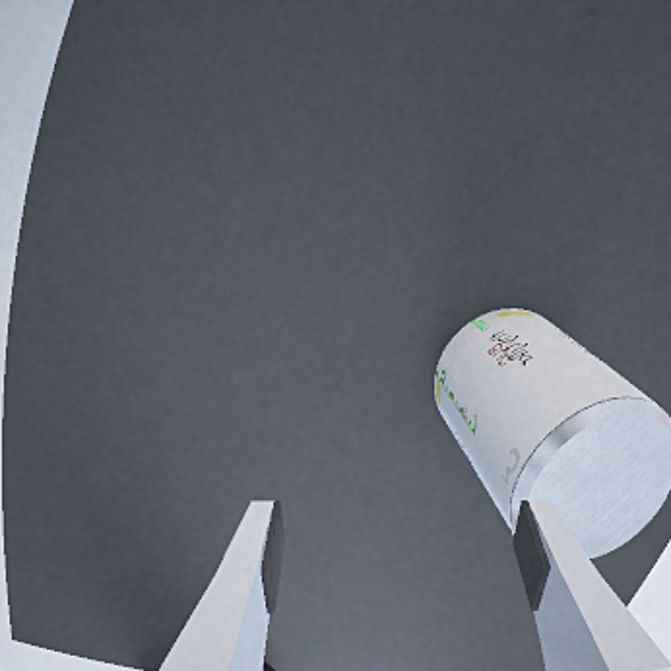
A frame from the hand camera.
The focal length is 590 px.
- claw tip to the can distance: 7.2 centimetres
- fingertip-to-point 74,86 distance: 21.9 centimetres
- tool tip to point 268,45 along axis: 14.2 centimetres
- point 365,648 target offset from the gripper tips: left: 1.0 centimetres, down: 23.3 centimetres, forward: 13.3 centimetres
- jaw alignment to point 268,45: left: 5.0 centimetres, up: 12.7 centimetres
